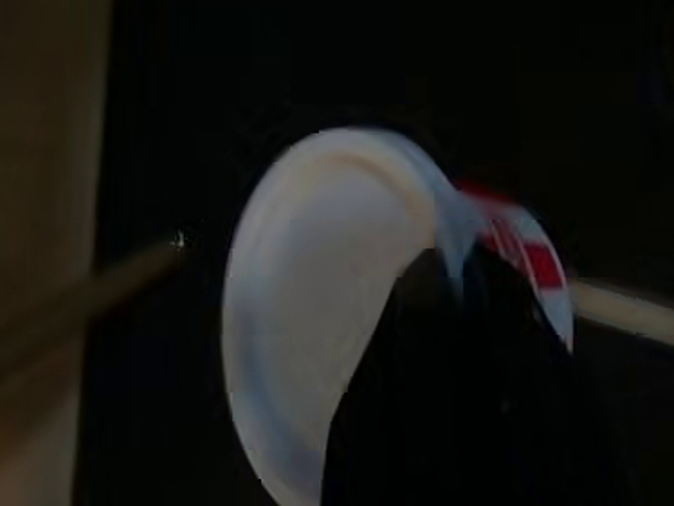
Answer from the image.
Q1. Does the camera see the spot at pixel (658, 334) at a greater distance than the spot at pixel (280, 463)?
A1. Yes

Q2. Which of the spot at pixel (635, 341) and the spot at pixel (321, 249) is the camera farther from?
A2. The spot at pixel (635, 341)

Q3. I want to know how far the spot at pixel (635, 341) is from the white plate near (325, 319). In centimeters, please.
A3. About 42.1 cm

